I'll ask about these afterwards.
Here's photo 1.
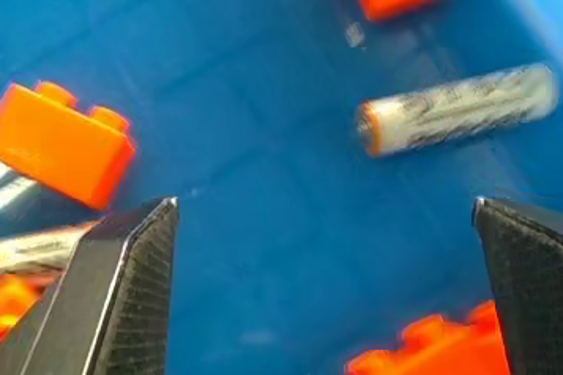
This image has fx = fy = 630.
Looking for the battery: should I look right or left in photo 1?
Right.
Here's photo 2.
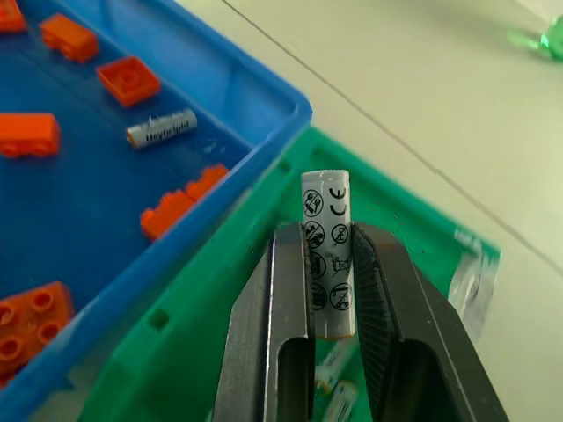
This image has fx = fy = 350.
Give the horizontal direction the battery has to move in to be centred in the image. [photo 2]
Right.
